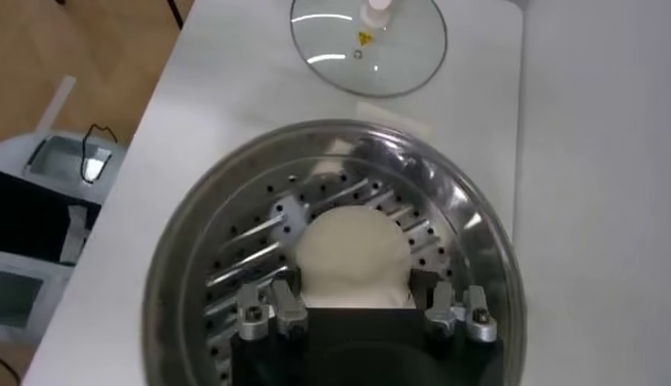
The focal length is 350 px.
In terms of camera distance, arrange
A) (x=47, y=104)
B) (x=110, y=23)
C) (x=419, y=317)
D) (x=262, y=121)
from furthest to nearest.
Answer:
1. (x=110, y=23)
2. (x=47, y=104)
3. (x=262, y=121)
4. (x=419, y=317)

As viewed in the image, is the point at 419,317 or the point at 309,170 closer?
the point at 419,317

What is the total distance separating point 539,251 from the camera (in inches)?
20.34

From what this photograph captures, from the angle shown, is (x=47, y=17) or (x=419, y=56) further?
(x=47, y=17)

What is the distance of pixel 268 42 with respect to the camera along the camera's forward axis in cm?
58.7

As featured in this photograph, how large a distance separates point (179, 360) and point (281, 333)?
18.0cm

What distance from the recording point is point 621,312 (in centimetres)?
48.1

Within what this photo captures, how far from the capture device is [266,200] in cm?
35.0

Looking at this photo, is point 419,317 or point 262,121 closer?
point 419,317

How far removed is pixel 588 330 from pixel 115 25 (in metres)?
1.817

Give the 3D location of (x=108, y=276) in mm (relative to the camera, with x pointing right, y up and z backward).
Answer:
(-299, -103, -447)

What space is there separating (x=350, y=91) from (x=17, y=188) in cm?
78.6

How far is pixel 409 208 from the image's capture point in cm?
36.7

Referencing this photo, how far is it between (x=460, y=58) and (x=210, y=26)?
0.441m

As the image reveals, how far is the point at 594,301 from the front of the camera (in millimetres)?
493

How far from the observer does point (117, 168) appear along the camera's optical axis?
1001mm

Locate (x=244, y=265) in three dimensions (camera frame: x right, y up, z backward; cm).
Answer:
(-9.0, -6.5, -33.0)

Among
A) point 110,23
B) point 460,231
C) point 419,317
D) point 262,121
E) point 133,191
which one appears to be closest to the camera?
point 419,317

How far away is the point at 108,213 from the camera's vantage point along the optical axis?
0.470m

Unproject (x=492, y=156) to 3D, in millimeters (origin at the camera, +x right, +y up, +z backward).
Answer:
(254, 67, -575)

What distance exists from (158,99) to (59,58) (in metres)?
1.230

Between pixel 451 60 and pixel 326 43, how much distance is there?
22.6 cm

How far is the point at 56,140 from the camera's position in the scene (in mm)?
1023
